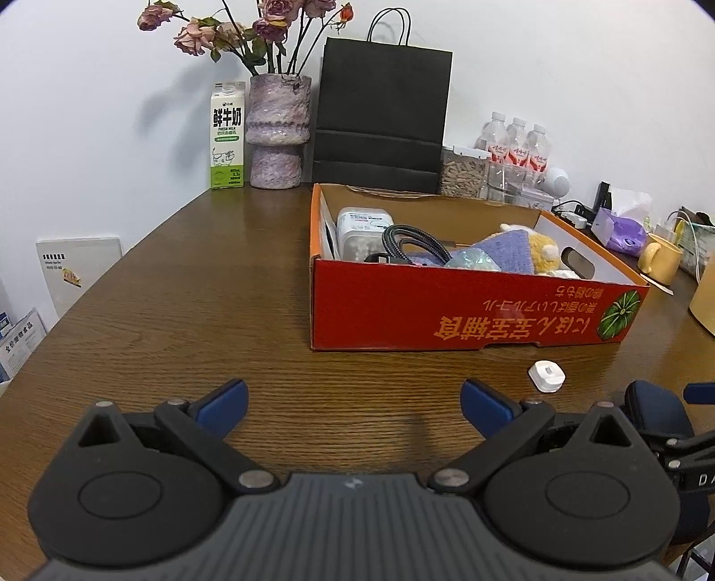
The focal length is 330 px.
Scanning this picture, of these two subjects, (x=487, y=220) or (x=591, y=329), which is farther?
(x=487, y=220)

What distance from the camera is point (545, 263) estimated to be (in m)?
0.330

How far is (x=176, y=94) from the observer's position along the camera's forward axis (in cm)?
60.4

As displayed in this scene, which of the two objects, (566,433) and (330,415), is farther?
(330,415)

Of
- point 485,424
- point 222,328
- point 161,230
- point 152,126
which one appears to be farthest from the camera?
point 152,126

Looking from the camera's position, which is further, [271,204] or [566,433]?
[271,204]

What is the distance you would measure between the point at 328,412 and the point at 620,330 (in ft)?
0.973

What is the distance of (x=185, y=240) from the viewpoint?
39.2 centimetres

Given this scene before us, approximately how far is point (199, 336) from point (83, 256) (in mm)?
933

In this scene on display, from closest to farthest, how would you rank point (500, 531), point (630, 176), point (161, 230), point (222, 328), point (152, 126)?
point (500, 531), point (222, 328), point (161, 230), point (152, 126), point (630, 176)

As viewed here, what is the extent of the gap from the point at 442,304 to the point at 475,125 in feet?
2.194

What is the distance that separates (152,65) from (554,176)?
41.14 inches

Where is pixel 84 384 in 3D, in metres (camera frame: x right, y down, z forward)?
(-0.194, 0.061, 0.174)

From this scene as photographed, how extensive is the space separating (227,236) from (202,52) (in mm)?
360

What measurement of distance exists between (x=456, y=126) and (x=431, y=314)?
65.4 centimetres

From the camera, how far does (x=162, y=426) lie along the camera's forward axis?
7.7cm

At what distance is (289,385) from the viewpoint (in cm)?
20.6

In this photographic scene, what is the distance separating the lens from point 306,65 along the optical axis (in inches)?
23.57

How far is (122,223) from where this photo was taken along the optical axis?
29.85 inches

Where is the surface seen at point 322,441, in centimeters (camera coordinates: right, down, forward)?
(-1.9, 7.9, 17.2)

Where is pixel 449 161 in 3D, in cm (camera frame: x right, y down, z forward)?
(19.3, -28.4, 62.7)

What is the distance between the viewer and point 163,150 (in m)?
0.674

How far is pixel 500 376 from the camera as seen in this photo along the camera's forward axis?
0.227 metres
